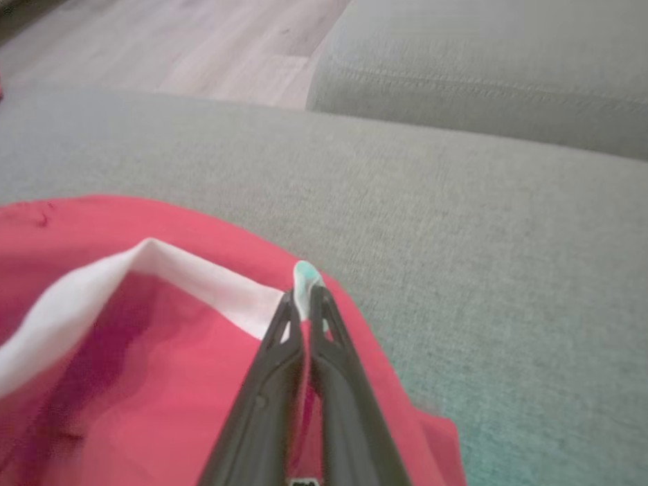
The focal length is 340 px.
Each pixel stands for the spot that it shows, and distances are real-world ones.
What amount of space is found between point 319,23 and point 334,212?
1.227 m

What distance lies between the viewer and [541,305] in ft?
0.491

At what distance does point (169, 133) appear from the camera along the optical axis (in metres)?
0.264

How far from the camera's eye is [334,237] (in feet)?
0.591

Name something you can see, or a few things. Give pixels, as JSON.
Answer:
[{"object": "crumpled red fabric garment", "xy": [67, 326]}]

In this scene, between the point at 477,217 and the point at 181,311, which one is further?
the point at 477,217

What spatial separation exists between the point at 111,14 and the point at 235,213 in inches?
72.44

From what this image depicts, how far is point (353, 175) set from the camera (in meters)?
0.214

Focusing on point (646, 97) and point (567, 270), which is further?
point (646, 97)

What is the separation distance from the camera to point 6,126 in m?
0.305

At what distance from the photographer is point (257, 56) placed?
3.615ft

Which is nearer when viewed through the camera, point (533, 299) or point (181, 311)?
point (181, 311)

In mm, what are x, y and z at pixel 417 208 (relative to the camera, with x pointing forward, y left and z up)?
(191, -50, 18)

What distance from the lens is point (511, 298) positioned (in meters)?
0.152

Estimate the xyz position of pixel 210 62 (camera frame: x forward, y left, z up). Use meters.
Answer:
(1.114, 0.364, 0.578)

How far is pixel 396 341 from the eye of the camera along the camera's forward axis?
0.142 m

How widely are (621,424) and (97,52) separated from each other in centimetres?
169.9

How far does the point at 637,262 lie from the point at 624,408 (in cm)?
7.4
